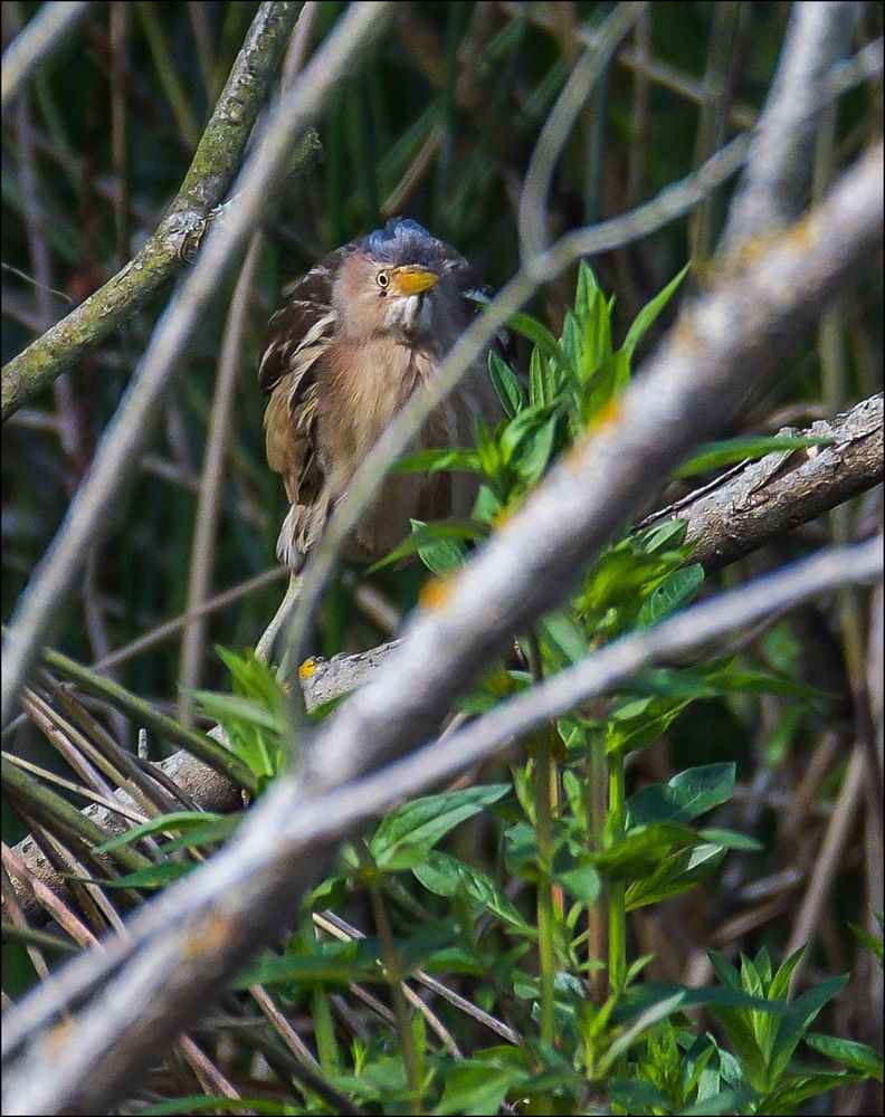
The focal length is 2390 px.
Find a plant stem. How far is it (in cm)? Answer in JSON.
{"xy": [545, 857], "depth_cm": 101.3}
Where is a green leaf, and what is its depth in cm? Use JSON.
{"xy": [743, 451], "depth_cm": 102.6}
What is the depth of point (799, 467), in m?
1.308
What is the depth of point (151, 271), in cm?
121.2
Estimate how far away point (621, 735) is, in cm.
103.9
